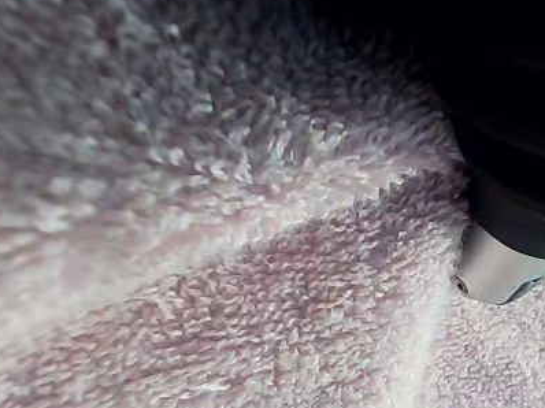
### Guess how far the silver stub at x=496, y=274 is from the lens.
about 7.8 centimeters

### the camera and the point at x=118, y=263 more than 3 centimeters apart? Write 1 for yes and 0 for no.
1

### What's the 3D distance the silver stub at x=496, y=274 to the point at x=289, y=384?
about 4.7 centimeters

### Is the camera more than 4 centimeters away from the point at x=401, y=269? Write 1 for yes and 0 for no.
1

